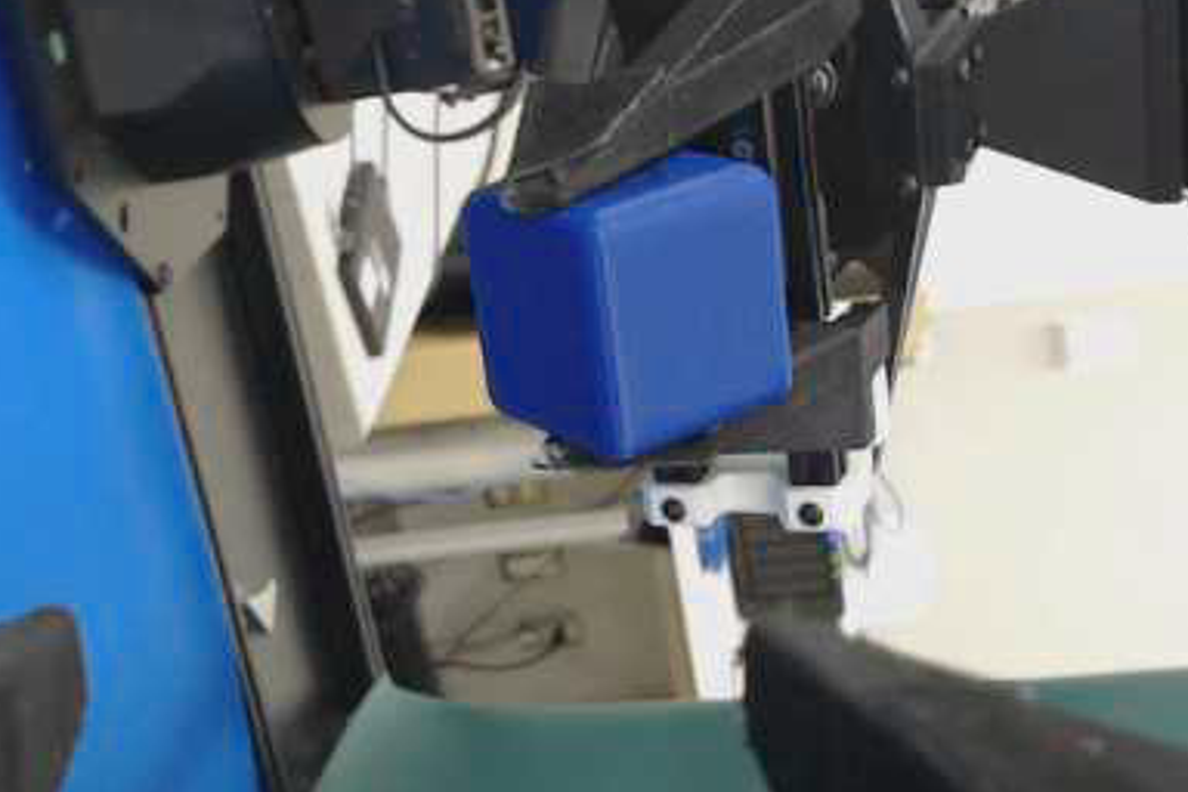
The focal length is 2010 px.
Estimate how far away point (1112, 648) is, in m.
3.385
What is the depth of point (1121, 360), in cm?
329.4
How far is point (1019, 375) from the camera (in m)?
3.335
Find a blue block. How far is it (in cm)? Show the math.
Pixel: (632, 307)
Edge pixels: (480, 331), (783, 287)
Size in pixels = √((783 − 480)² + (331 − 287)²) = 306 px
Physical size ≈ 5.1 cm
Distance = focal length × physical size ÷ size in pixels = 2010 × 5.1 ÷ 306 = 33.5 cm
